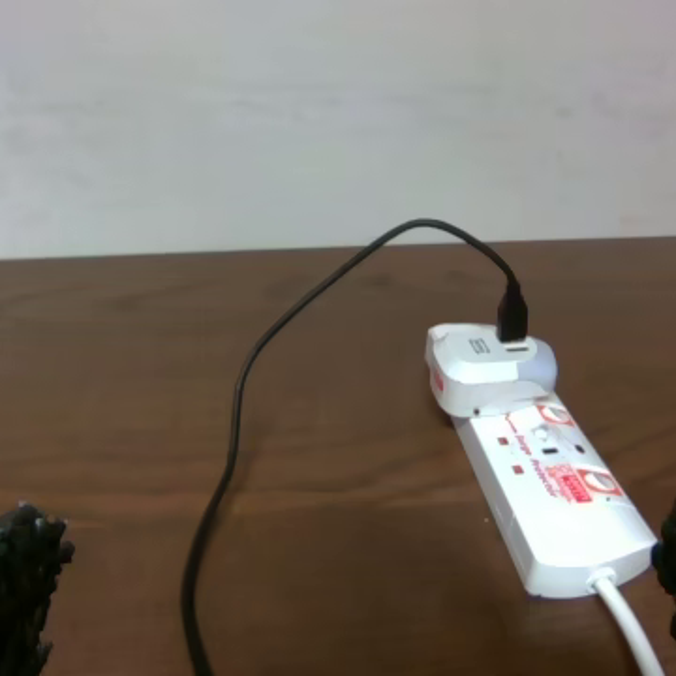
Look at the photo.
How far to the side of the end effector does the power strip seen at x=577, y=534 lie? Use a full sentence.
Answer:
The TCP must translate sideways to align with the power strip seen at x=577, y=534, by 4.3 inches right.
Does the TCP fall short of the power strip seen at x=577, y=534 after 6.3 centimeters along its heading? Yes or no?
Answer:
Yes
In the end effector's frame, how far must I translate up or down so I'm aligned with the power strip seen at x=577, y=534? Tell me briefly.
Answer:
It's 5.0 inches down.
